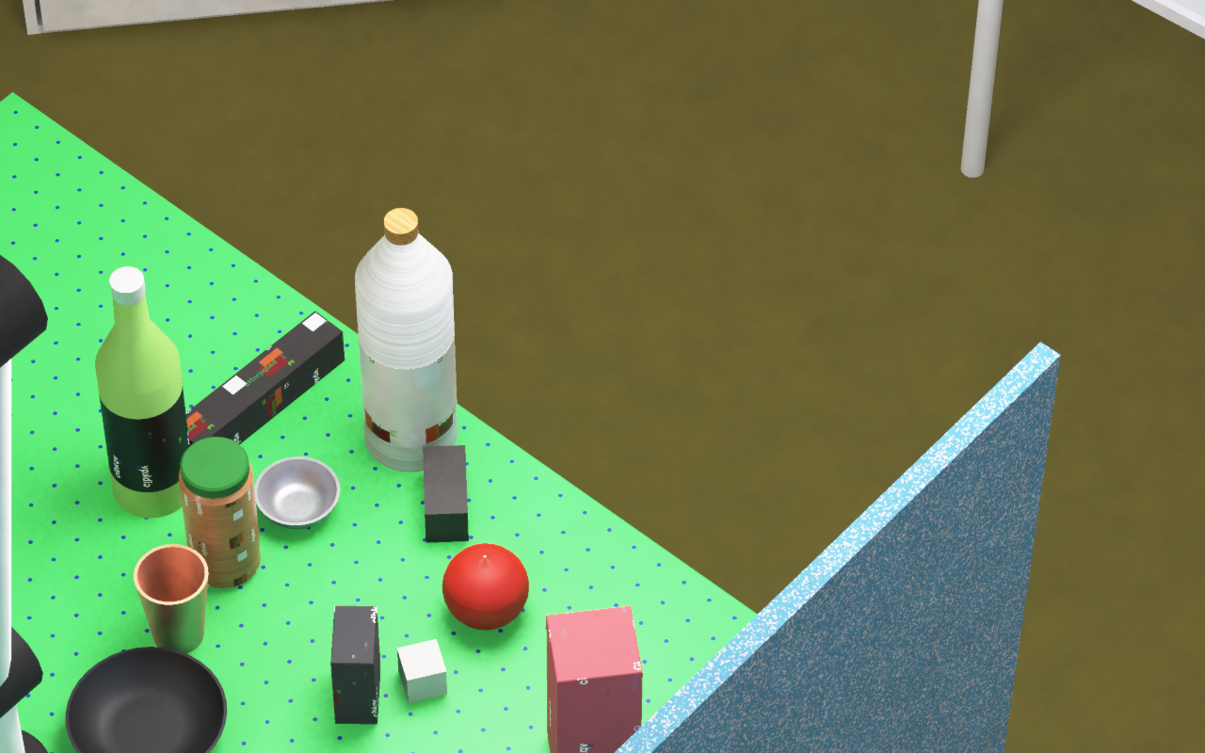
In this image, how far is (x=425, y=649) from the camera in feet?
12.622

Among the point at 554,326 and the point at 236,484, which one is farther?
the point at 554,326

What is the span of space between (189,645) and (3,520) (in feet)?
1.643

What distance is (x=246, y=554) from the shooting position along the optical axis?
3901mm

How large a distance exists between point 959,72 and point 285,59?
2.730 ft

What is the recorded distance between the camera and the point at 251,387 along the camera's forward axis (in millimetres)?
4020

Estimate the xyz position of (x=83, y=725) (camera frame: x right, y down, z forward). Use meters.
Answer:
(-0.462, 0.310, 3.821)

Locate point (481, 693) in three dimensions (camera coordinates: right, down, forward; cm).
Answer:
(-10.9, 28.5, 386.2)

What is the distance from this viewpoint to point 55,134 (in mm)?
4276

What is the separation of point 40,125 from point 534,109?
108.4 cm

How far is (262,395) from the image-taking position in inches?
158.06

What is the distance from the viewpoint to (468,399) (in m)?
4.973

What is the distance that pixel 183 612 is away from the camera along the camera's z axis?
3.823 m

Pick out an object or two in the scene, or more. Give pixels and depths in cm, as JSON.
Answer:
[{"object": "box", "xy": [592, 680], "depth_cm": 365.0}, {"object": "bottle", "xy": [141, 404], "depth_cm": 384.8}]

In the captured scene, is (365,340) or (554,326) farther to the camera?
(554,326)

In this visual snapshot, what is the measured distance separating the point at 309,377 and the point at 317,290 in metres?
1.016

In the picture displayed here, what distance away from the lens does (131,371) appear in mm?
3825
